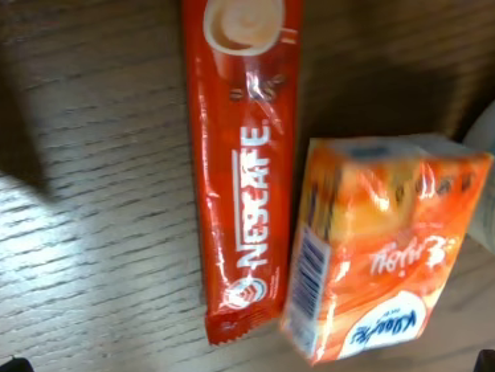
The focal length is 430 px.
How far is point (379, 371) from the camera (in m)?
0.223
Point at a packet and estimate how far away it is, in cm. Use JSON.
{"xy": [392, 189], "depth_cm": 11.5}
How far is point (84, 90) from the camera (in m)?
0.104
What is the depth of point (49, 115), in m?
0.105
